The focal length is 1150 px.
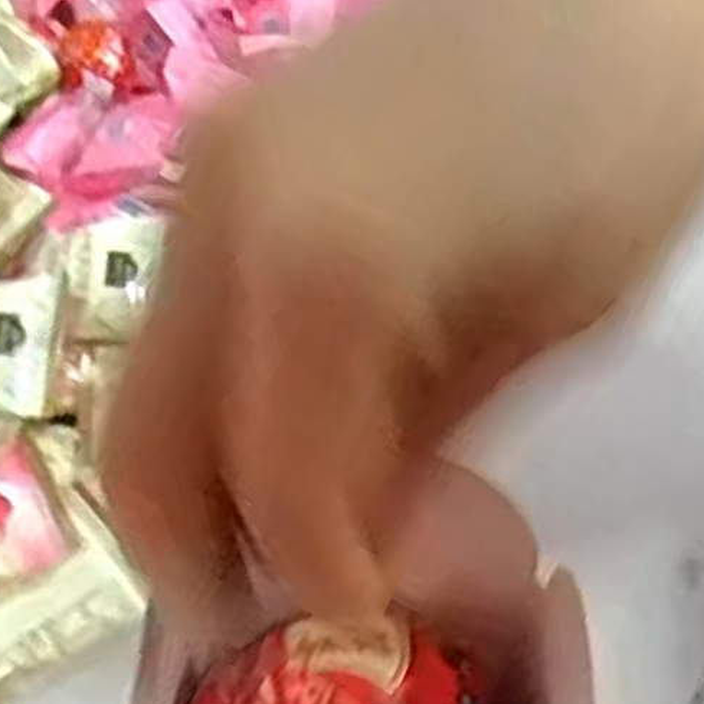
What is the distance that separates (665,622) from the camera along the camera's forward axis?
34.9 centimetres

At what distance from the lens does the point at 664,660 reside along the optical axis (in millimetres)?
343

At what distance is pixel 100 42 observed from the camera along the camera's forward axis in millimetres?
421

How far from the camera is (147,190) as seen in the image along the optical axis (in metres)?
0.409

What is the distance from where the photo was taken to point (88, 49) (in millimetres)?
420

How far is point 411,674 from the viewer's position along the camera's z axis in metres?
0.242

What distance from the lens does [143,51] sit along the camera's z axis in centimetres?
44.7

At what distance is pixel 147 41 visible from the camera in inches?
17.40

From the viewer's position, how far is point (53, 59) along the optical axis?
0.421 m
